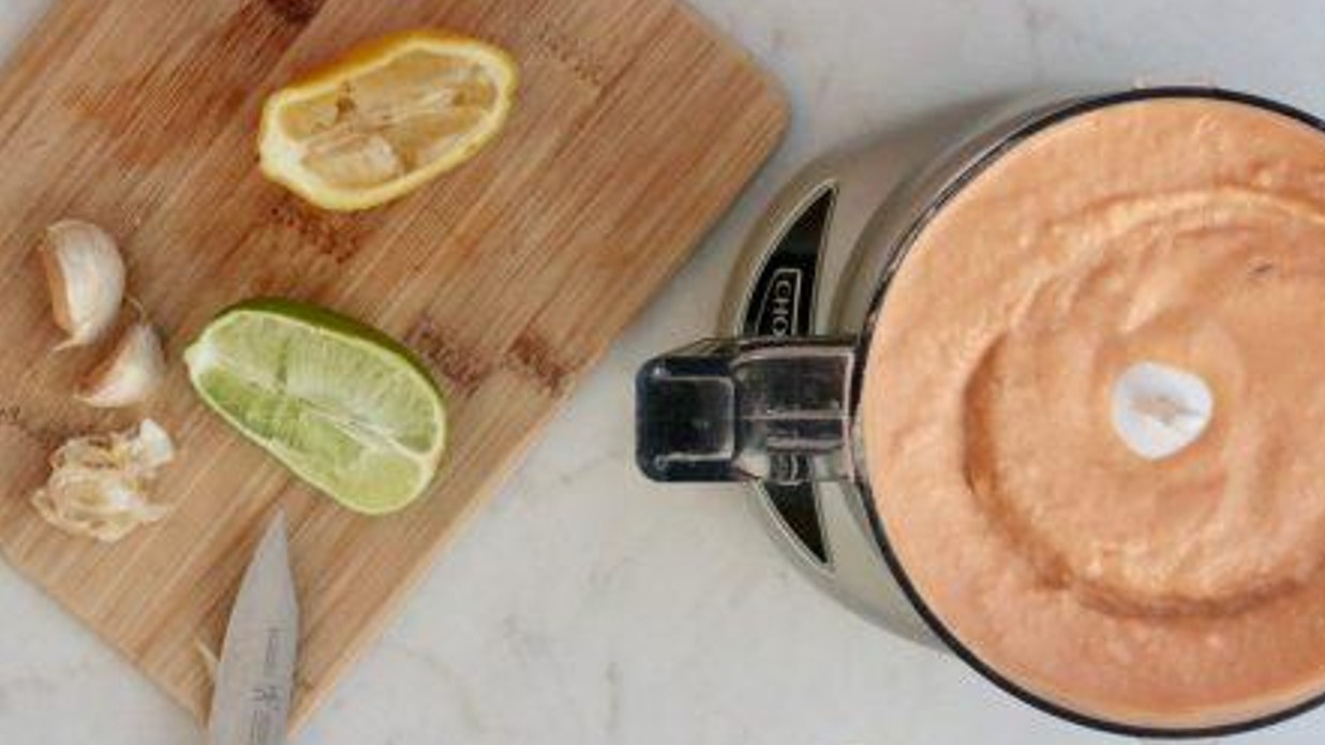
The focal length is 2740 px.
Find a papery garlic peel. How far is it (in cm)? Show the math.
Location: (106, 481)
Endpoints: (44, 520), (173, 443)
Size in the image = √((173 − 44)² + (520 − 443)²) = 150 px
Physical size ≈ 3.8 cm
Distance from the camera = focal length × physical size ÷ size in the image = 2740 × 3.8 ÷ 150 = 69.4 cm
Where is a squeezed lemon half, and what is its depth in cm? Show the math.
Location: (387, 117)
Endpoints: (263, 165), (517, 68)
Size in the image = √((517 − 263)² + (165 − 68)²) = 272 px
Physical size ≈ 6.8 cm
Distance from the camera = focal length × physical size ÷ size in the image = 2740 × 6.8 ÷ 272 = 68.5 cm
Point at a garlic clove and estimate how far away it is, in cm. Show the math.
Location: (82, 280)
Endpoints: (74, 221), (91, 343)
Size in the image = √((91 − 74)² + (343 − 221)²) = 123 px
Physical size ≈ 3.1 cm
Distance from the camera = focal length × physical size ÷ size in the image = 2740 × 3.1 ÷ 123 = 69.1 cm
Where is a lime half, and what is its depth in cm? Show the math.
Location: (324, 399)
Endpoints: (206, 326), (435, 468)
Size in the image = √((435 − 206)² + (468 − 326)²) = 269 px
Physical size ≈ 6.8 cm
Distance from the camera = focal length × physical size ÷ size in the image = 2740 × 6.8 ÷ 269 = 69.3 cm
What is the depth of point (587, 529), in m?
0.72
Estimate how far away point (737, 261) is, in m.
0.71
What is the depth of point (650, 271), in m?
0.70
